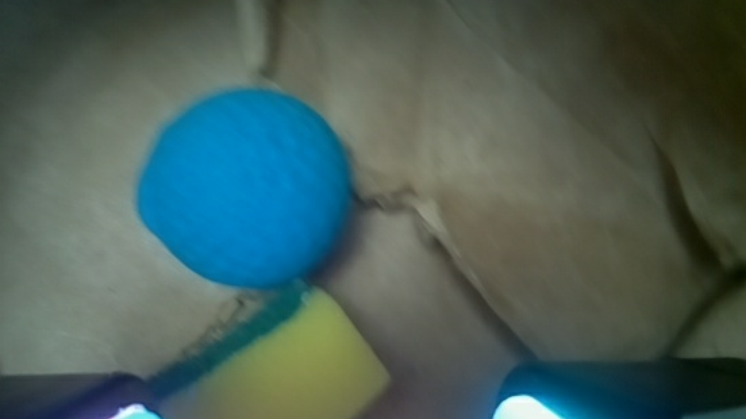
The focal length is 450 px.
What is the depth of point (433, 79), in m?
0.115
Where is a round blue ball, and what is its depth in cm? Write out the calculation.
Location: (245, 189)
Edges: (180, 118), (322, 260)
Apparent size = √((322 − 180)² + (260 − 118)²) = 201 px
True size ≈ 3.9 cm
Distance from the camera = focal length × true size ÷ apparent size = 450 × 3.9 ÷ 201 = 8.7 cm
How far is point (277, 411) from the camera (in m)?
0.085
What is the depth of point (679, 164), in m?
0.108
